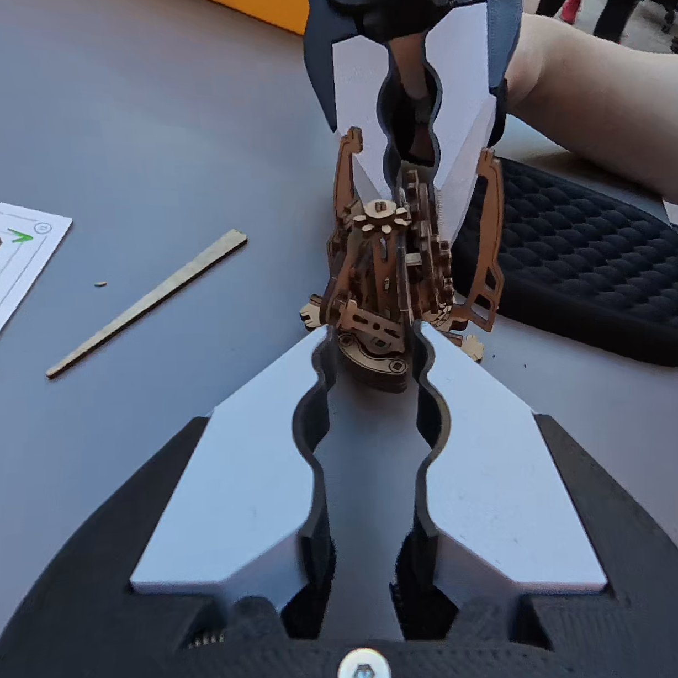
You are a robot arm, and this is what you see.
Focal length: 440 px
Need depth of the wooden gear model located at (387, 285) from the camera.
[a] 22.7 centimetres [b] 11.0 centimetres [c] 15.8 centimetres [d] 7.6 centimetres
c
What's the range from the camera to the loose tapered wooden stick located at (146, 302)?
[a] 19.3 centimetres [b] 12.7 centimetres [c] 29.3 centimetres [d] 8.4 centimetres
a
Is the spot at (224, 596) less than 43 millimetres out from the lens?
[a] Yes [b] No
b
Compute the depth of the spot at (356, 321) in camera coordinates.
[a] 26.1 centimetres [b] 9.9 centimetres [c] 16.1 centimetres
c
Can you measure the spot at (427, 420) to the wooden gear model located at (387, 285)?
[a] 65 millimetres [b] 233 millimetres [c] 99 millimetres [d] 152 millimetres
a
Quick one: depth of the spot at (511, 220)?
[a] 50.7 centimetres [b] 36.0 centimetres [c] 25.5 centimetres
c
